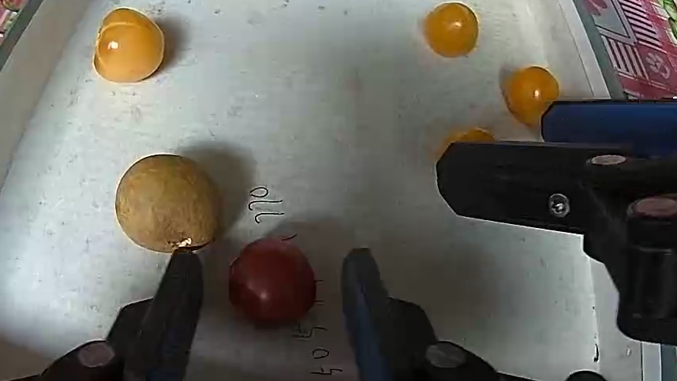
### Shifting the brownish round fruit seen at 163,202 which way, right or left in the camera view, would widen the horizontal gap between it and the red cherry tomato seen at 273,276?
left

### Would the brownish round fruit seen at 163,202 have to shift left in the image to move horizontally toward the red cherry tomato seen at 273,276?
no

